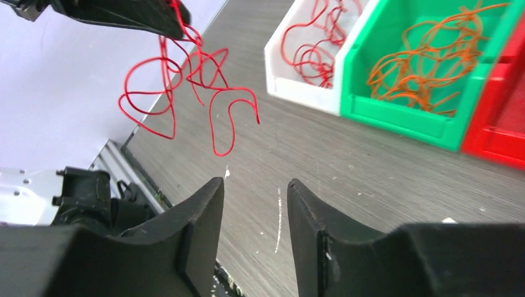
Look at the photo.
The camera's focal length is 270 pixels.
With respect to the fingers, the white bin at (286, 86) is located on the right.
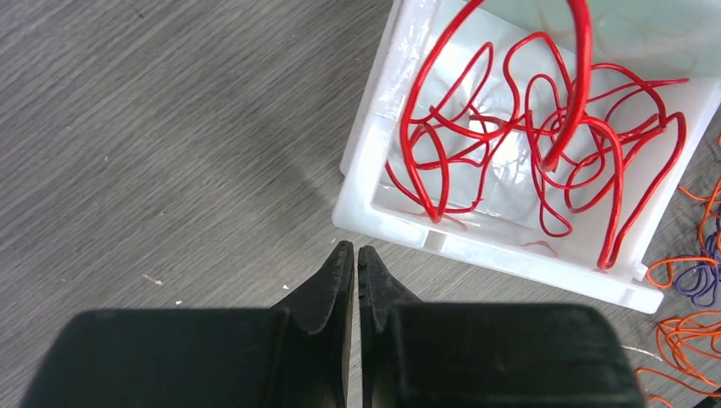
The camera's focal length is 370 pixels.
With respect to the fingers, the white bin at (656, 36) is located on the right.
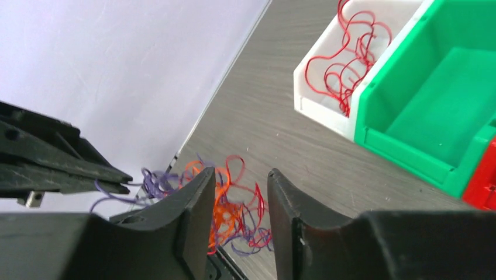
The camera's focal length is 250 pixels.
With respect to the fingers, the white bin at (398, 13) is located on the right.
